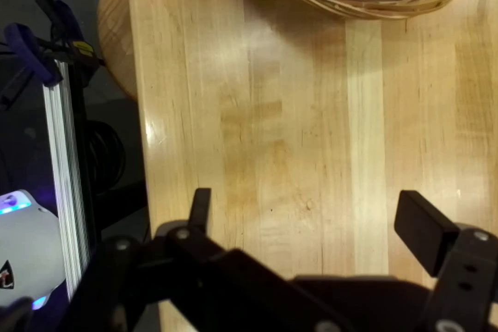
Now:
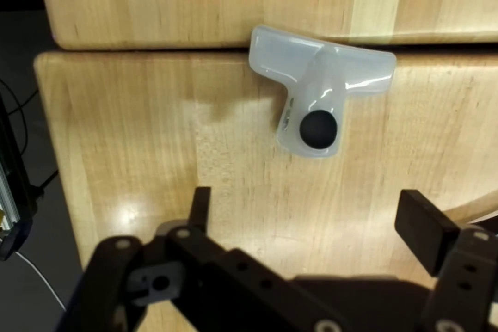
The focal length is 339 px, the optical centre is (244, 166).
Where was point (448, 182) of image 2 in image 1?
out of view
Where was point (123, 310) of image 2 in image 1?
on the gripper
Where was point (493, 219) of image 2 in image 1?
out of view
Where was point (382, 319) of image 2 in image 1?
on the gripper
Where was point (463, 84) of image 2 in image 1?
out of view
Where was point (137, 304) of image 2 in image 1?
on the gripper
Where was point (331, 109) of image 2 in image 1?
out of view
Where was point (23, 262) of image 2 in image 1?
out of view
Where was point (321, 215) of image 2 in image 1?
out of view
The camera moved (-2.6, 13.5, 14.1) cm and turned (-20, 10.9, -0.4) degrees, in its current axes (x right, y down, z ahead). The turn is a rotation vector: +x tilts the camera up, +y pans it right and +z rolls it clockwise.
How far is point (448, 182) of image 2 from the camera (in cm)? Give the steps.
In image 1: out of view, so can't triangulate
Estimated depth ≈ 25.0 cm
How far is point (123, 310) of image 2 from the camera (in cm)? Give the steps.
In image 1: it moves with the camera, so can't triangulate
Estimated depth ≈ 8.7 cm
